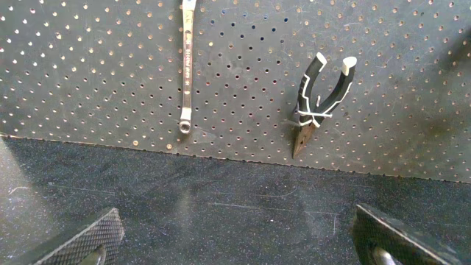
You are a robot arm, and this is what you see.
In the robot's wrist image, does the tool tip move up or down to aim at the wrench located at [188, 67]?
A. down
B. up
B
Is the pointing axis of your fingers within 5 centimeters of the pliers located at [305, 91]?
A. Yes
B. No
B
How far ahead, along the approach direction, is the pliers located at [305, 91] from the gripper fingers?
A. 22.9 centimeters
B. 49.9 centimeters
A
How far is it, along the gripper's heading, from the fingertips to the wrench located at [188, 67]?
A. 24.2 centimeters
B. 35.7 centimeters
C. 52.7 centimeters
A
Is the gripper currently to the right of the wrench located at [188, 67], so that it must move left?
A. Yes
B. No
A
